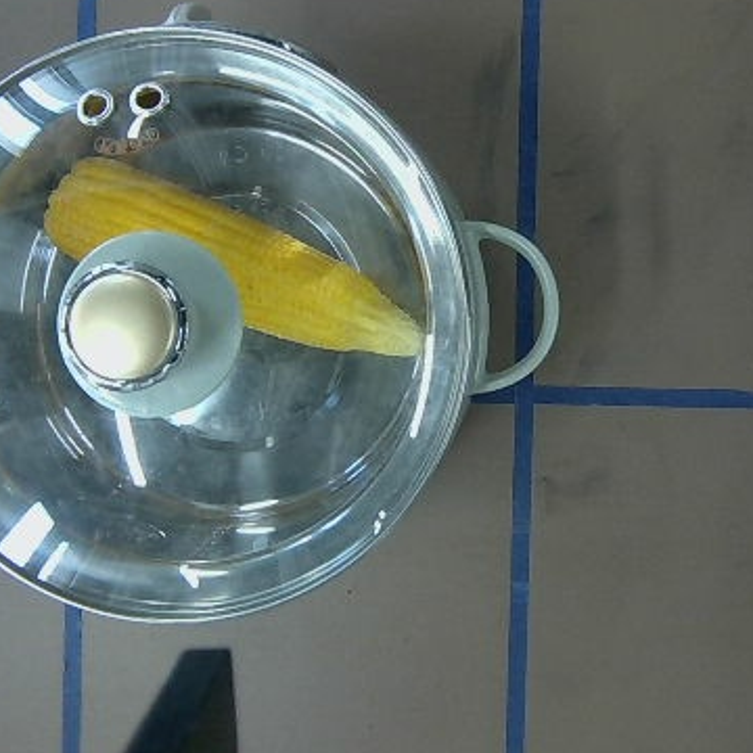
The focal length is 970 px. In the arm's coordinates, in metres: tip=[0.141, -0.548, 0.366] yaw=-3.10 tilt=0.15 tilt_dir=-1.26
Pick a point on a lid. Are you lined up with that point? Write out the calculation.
Lid: pixel (302, 471)
Spot straight below the gripper: (503, 443)
Offset right in the image ≈ -0.100 m
Offset up in the image ≈ -0.008 m
Image right, in the arm's axes = (cos(yaw), sin(yaw)) = (cos(-3.10), sin(-3.10)) = (-0.999, -0.042)
Image up, in the arm's axes = (-sin(yaw), cos(yaw)) = (0.042, -0.999)
Move = offset right × image right + offset up × image up = -0.100 × (-0.999, -0.042) + (-0.008) × (0.042, -0.999) = (0.100, 0.012) m
New position = tip + move = (0.141, -0.548) + (0.100, 0.012) = (0.241, -0.536) m
Length of the move = √(0.100² + 0.012²) = 0.101 m
Lined up (within 0.02 m)? 0.101 ≥ 0.02, so no
